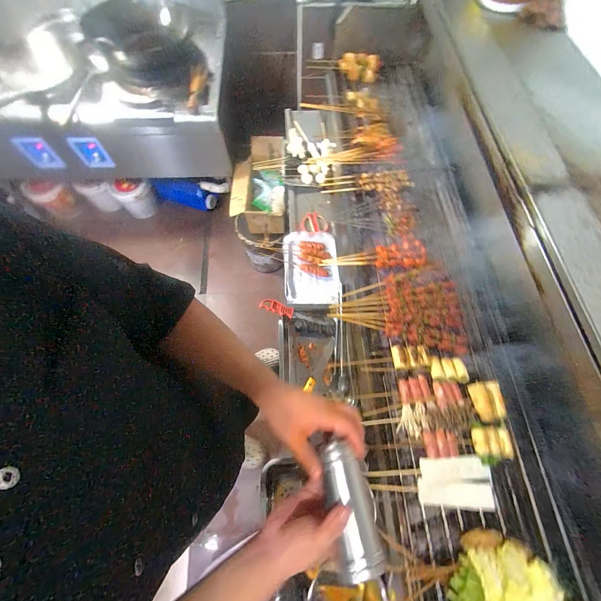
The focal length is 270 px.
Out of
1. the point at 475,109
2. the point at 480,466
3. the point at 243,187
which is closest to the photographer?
the point at 480,466

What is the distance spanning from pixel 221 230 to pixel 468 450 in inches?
73.82

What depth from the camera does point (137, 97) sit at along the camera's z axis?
1.292 metres

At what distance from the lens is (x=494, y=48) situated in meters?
0.945

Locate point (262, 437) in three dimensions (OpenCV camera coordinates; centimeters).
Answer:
(-18.9, 67.3, 133.5)

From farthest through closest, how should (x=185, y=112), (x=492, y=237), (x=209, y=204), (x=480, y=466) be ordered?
(x=209, y=204) > (x=185, y=112) > (x=492, y=237) > (x=480, y=466)

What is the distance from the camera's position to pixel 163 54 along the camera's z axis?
127.0 cm

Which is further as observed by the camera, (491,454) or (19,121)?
(19,121)

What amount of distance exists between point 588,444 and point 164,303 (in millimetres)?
818

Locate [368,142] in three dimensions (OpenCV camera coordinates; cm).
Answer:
(21.7, -50.8, 86.9)

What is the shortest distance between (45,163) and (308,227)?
1545mm

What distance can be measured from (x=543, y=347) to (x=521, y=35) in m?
1.044

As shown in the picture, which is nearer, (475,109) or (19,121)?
(475,109)

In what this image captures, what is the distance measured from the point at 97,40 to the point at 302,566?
1823mm

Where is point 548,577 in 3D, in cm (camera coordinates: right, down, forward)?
(38.1, 42.7, 41.8)

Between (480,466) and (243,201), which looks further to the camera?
(243,201)

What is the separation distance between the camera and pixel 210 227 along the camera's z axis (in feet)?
6.484

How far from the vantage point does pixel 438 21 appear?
1031 millimetres

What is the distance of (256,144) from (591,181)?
4.418 ft

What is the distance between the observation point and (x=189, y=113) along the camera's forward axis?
118.1 cm

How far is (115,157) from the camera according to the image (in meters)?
1.391

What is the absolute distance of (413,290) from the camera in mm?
657

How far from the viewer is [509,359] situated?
1.927 feet
